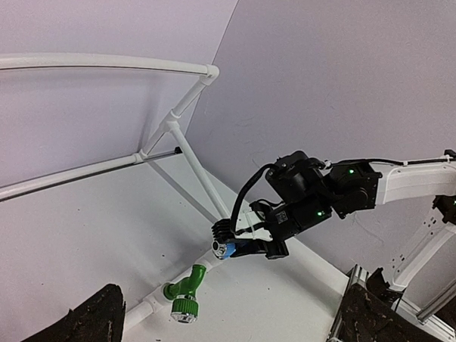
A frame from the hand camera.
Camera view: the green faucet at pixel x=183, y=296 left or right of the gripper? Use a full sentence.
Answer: With the gripper as reference, the green faucet at pixel x=183, y=296 sits to the left.
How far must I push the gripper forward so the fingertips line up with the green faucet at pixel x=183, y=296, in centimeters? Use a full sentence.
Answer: For the fingertips to be even with the green faucet at pixel x=183, y=296, the arm must advance 16.0 centimeters.
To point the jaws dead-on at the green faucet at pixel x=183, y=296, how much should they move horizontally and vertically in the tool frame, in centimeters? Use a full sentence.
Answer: The in-plane displacement from the gripper axis to the green faucet at pixel x=183, y=296 amounts to 7.5 centimeters left and 21.9 centimeters down.
